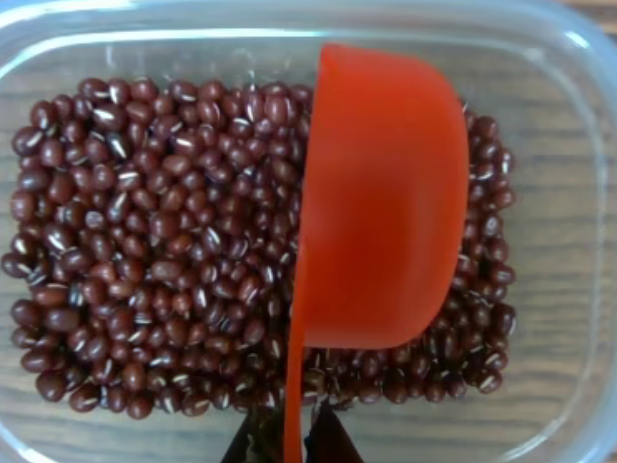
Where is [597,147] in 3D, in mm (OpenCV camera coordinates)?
(99, -29, 185)

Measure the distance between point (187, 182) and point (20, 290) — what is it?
0.09 m

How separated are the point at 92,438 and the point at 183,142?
118 millimetres

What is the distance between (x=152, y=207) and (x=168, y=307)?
2.5 cm

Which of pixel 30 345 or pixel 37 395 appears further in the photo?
pixel 37 395

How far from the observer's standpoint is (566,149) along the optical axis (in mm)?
185

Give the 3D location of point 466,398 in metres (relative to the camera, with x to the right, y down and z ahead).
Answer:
(0.056, 0.060, 0.192)

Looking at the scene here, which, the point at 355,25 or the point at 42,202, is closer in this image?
the point at 42,202

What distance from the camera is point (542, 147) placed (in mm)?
184

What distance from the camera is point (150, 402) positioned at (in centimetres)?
14.0

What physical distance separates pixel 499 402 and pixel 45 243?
0.16 metres

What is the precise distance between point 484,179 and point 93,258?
10.7 centimetres

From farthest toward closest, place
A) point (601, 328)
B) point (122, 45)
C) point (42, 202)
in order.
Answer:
point (601, 328) > point (122, 45) > point (42, 202)

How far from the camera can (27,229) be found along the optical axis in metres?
0.13

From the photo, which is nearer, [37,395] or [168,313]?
[168,313]

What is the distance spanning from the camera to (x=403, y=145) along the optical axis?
101 mm

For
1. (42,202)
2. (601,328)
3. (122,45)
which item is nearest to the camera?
(42,202)

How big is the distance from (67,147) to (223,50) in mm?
62

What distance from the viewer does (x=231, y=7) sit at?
0.554ft

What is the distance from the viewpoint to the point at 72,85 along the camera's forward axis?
0.17 metres

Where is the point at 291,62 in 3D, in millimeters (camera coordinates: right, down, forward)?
(-5, -54, 172)

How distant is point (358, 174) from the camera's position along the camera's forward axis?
100mm

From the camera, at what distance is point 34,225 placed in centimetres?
13.1
